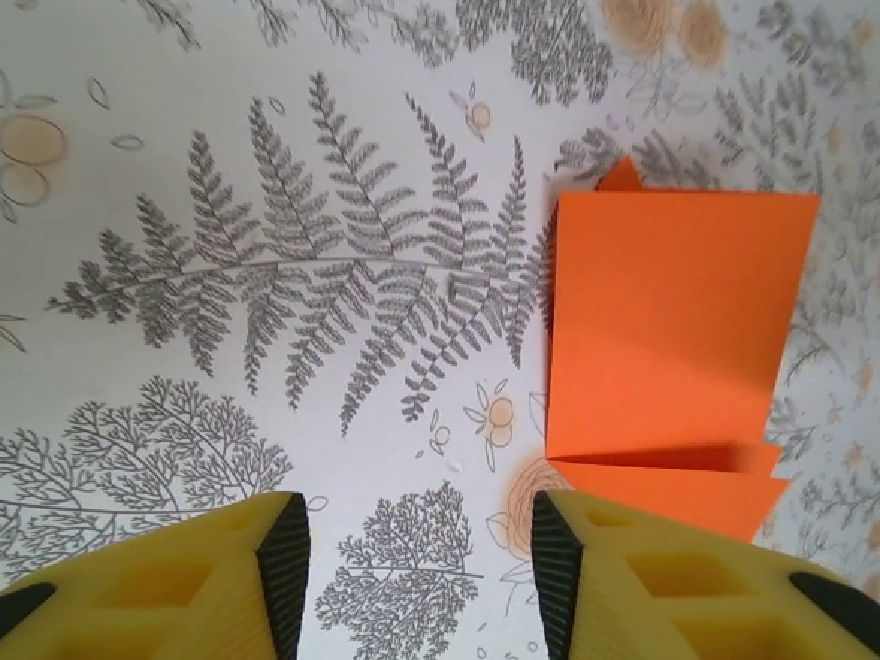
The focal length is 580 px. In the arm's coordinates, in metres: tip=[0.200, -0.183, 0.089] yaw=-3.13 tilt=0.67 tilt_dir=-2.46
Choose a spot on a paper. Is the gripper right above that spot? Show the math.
Paper: at (676, 287)
Going straight down, the gripper lands at: (268, 416)
Gap right in the picture ~ 0.138 m
Gap up in the picture ~ 0.031 m
Picture right, in the arm's axes = (cos(yaw), sin(yaw)) = (cos(-3.13), sin(-3.13)) = (-1.000, -0.012)
Picture up, in the arm's axes = (-sin(yaw), cos(yaw)) = (0.012, -1.000)
Move = gap right * picture right + gap up * picture up = 0.138 * (-1.000, -0.012) + 0.031 * (0.012, -1.000) = (-0.138, -0.033) m
Target = tip + move = (0.200, -0.183) + (-0.138, -0.033) = (0.062, -0.216) m
Length of the move = sqrt((-0.138)**2 + (-0.033)**2) = 0.142 m
Lined up (within 0.02 m)? 0.142 >= 0.02, so no
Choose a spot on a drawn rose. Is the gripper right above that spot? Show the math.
Drawn rose: at (701, 33)
Going straight down, the gripper lands at: (268, 416)
Gap right in the picture ~ 0.188 m
Gap up in the picture ~ 0.138 m
Picture right, in the arm's axes = (cos(yaw), sin(yaw)) = (cos(-3.13), sin(-3.13)) = (-1.000, -0.012)
Picture up, in the arm's axes = (-sin(yaw), cos(yaw)) = (0.012, -1.000)
Move = gap right * picture right + gap up * picture up = 0.188 * (-1.000, -0.012) + 0.138 * (0.012, -1.000) = (-0.186, -0.140) m
Target = tip + move = (0.200, -0.183) + (-0.186, -0.140) = (0.014, -0.323) m
Length of the move = sqrt((-0.186)**2 + (-0.140)**2) = 0.233 m
Lined up (within 0.02 m)? 0.233 >= 0.02, so no
